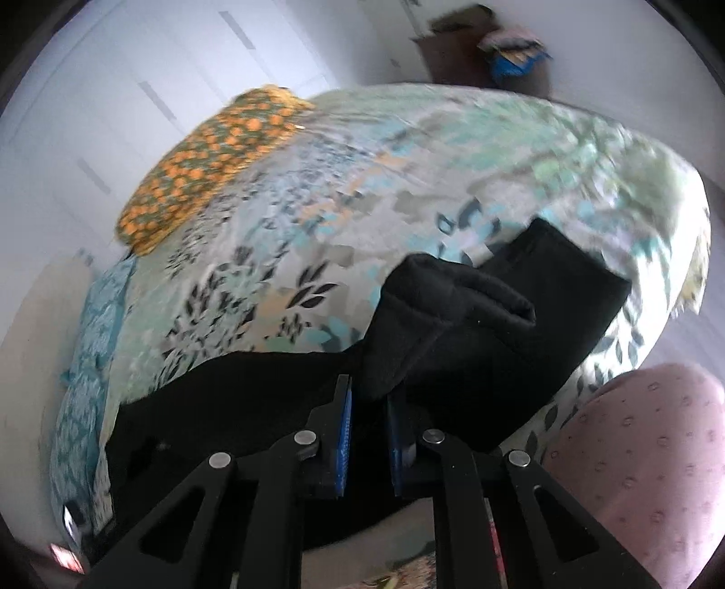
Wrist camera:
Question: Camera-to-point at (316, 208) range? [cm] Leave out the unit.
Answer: 46.9

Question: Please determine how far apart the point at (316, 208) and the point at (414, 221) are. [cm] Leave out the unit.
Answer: 21.0

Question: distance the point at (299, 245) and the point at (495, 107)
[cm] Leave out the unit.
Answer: 49.1

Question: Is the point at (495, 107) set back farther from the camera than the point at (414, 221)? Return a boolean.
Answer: True

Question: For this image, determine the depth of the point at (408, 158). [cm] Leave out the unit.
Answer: 42.9

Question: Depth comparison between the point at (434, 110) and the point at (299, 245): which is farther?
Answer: point at (434, 110)

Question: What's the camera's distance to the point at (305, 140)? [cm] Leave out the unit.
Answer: 73.5

